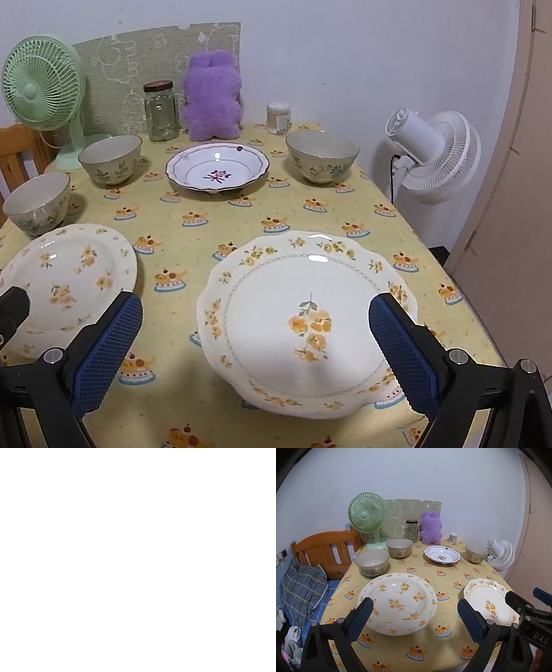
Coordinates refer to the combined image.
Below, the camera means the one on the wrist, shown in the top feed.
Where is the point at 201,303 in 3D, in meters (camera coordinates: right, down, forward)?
(-0.068, 0.074, 0.254)

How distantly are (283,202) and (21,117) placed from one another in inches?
23.03

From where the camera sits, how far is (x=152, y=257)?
1.122 ft

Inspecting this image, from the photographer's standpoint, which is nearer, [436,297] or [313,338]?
[313,338]

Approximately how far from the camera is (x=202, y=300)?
0.258 meters

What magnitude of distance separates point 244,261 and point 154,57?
1.948ft

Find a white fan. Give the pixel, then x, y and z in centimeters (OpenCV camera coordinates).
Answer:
(439, 157), at (44.8, -17.7, 67.8)

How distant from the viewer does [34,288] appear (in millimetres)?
262

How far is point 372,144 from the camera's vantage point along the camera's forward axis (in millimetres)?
873

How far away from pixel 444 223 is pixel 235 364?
1340 millimetres

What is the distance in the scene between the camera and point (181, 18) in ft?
1.762

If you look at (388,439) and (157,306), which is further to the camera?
(157,306)

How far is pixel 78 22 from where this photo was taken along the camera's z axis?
456 mm

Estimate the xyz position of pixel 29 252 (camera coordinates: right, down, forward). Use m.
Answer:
(-0.330, 0.042, 0.280)

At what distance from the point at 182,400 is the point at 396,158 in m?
0.760

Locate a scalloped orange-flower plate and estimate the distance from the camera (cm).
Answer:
(304, 269), 33.0 cm

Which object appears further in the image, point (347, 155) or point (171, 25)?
point (171, 25)

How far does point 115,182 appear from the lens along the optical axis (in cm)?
45.5

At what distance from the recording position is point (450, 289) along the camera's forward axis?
1.048 feet
